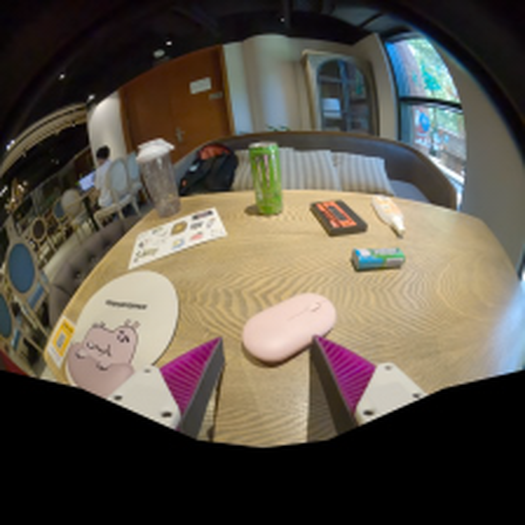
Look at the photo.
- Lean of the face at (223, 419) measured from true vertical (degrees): 90
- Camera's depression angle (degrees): 40
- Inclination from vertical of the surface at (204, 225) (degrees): 89
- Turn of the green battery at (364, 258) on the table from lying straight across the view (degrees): 7
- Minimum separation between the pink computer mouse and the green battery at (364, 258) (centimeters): 8
